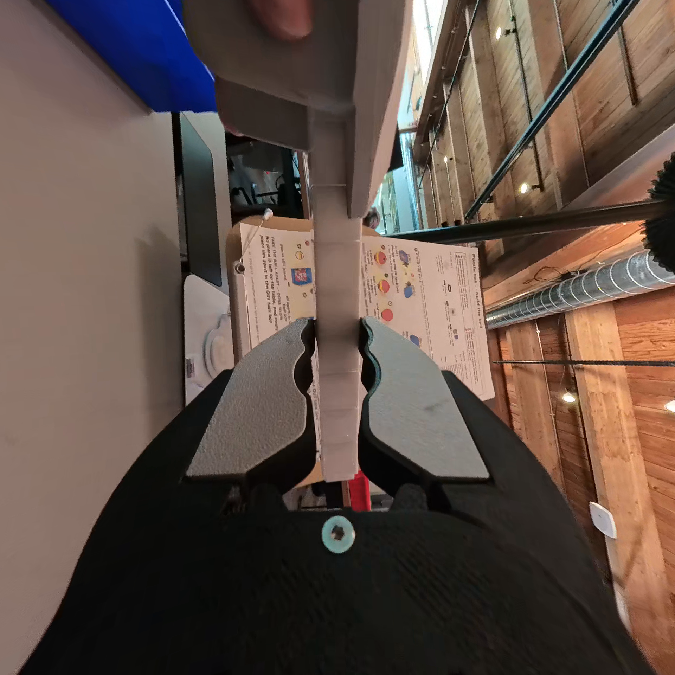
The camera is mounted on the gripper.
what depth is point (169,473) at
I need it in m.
Looks like 0.06m.
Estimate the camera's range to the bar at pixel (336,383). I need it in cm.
I'd say 14cm.
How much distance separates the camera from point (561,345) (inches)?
Maybe 144in.
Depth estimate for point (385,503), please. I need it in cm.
Close to 325cm.
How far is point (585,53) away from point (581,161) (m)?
It comes to 0.97m.
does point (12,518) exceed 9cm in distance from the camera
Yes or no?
yes
